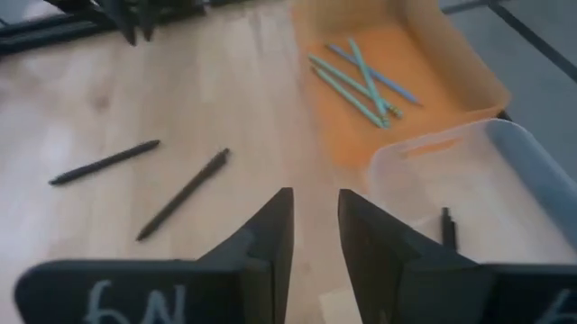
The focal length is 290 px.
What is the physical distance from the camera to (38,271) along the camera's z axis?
37 mm

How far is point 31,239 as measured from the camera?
1.122 ft

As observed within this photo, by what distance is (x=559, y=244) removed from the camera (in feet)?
0.904

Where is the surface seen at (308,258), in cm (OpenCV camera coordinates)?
(2.3, 9.8, 29.7)

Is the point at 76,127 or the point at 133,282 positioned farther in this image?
the point at 76,127

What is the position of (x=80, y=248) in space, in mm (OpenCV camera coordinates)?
(-234, 98, 329)

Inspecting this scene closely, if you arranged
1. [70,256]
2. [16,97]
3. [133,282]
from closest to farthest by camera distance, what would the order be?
[133,282]
[70,256]
[16,97]

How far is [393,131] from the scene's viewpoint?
355mm

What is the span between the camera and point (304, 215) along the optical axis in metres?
0.323

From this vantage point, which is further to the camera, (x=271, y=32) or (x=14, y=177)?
(x=271, y=32)

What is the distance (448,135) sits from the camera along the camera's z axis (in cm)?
27.9

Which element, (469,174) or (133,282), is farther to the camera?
(469,174)

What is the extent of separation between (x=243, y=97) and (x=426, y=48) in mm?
278

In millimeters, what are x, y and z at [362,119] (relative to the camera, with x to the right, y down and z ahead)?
(100, -57, 383)

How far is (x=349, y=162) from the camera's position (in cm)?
35.2

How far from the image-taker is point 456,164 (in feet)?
1.099

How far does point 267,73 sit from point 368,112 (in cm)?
17.2

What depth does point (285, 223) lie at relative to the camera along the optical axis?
79mm

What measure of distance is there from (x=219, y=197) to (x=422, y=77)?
32.3 cm

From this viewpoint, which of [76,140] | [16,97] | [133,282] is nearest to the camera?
[133,282]

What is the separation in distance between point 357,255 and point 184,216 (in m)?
0.286

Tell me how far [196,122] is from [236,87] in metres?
0.084

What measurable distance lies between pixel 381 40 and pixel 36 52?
649mm
